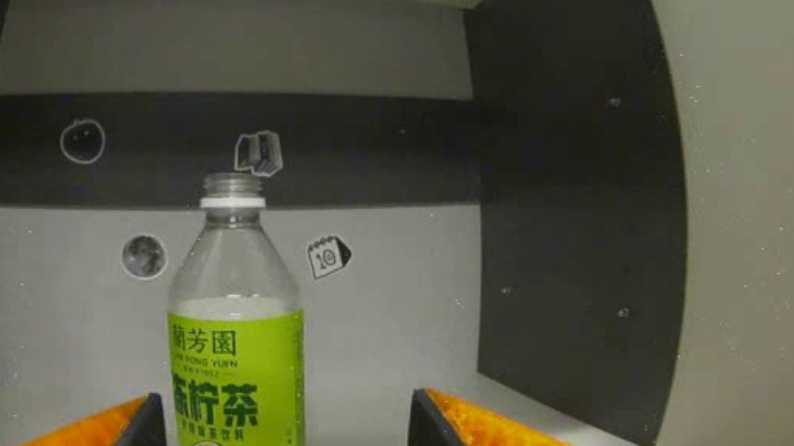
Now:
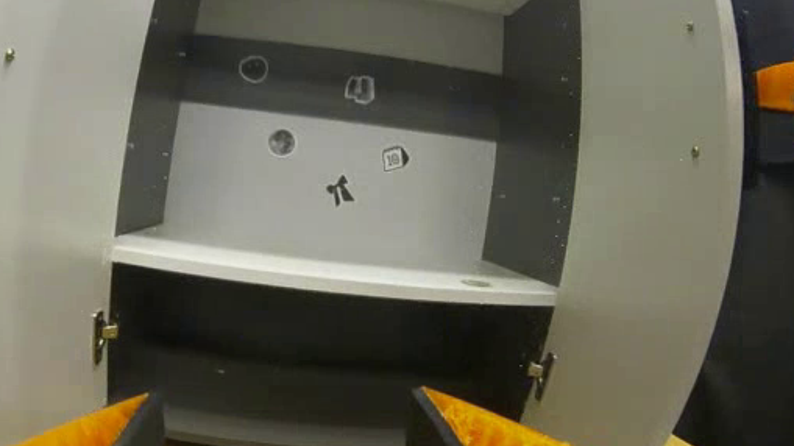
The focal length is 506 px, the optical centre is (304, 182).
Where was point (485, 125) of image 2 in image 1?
[460, 182]
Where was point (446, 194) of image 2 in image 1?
[415, 302]
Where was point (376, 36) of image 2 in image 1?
[272, 63]
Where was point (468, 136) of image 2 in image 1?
[436, 203]
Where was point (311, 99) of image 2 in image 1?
[181, 179]
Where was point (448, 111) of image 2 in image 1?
[403, 171]
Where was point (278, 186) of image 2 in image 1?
[148, 328]
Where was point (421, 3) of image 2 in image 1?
[339, 4]
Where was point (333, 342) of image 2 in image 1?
out of view
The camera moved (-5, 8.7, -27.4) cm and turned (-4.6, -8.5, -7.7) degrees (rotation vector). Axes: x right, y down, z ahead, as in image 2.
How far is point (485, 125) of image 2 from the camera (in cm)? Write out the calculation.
Match in image 1: (460, 182)
Lens distortion: too large to triangulate
Depth ≈ 71.4 cm
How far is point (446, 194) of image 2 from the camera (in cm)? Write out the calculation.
Match in image 1: (415, 302)
Lens distortion: too large to triangulate
Depth ≈ 72.3 cm
